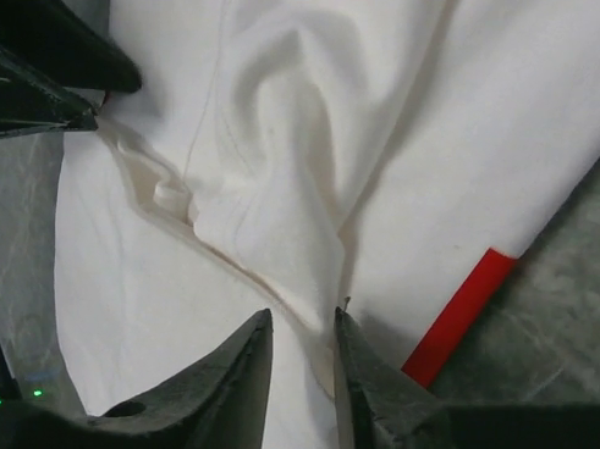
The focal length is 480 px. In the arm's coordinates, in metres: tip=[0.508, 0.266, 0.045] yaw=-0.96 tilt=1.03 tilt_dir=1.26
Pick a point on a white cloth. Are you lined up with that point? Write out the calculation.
White cloth: at (335, 136)
Going straight down, the gripper lands at: (319, 317)
Gap right in the picture ≈ 0.008 m
Gap up in the picture ≈ 0.055 m
Picture right, in the arm's axes = (cos(yaw), sin(yaw)) = (cos(-0.96), sin(-0.96)) = (0.574, -0.819)
Picture up, in the arm's axes = (-sin(yaw), cos(yaw)) = (0.819, 0.574)
Move = gap right × picture right + gap up × picture up = 0.008 × (0.574, -0.819) + 0.055 × (0.819, 0.574) = (0.050, 0.025) m
New position = tip + move = (0.508, 0.266) + (0.050, 0.025) = (0.558, 0.291) m
Distance to move = √(0.050² + 0.025²) = 0.056 m
Lined up (within 0.02 m)? 0.056 ≥ 0.02, so no
